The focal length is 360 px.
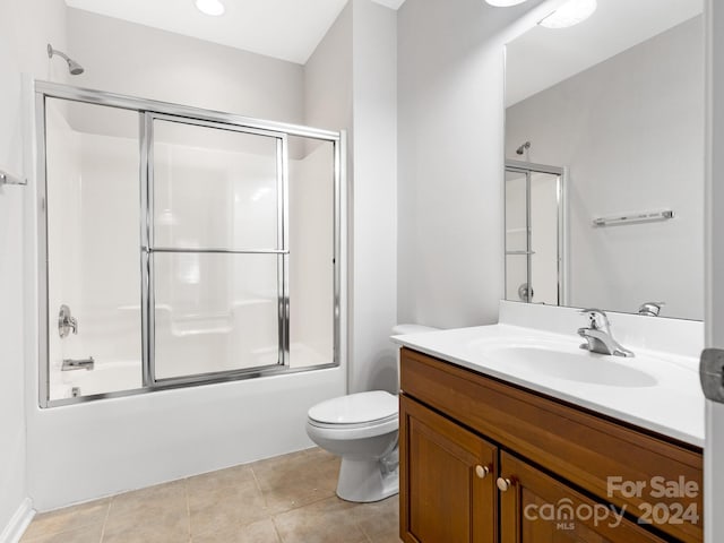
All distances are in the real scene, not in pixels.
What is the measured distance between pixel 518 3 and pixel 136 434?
2.60m

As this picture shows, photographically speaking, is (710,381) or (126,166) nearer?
(710,381)

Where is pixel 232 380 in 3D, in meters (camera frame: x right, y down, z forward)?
(-0.71, 0.60, 2.01)

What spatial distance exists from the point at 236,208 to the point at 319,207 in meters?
0.63

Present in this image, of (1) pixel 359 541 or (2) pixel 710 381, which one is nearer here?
(2) pixel 710 381

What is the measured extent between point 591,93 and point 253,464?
2.33m

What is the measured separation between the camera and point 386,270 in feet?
7.67

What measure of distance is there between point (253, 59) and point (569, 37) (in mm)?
2420

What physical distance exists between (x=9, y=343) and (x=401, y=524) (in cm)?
168

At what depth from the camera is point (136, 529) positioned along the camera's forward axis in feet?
4.97

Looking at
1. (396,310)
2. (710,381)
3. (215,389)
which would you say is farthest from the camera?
(396,310)

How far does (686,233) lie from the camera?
3.46 ft

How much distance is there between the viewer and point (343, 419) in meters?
1.60

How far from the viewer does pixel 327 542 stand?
4.73 feet

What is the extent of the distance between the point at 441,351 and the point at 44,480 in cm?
186

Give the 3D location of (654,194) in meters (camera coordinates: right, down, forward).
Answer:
(0.90, -0.24, 1.13)

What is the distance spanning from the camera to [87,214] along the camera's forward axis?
8.13ft

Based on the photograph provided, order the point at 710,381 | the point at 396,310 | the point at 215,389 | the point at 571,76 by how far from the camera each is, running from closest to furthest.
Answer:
the point at 710,381 → the point at 571,76 → the point at 215,389 → the point at 396,310

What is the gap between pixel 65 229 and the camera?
2.20 metres

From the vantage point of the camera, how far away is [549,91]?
57.2 inches

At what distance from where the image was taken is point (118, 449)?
176cm

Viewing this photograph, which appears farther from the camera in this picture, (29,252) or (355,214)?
(355,214)

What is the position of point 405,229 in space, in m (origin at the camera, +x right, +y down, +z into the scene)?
(0.27, -0.26, 2.27)
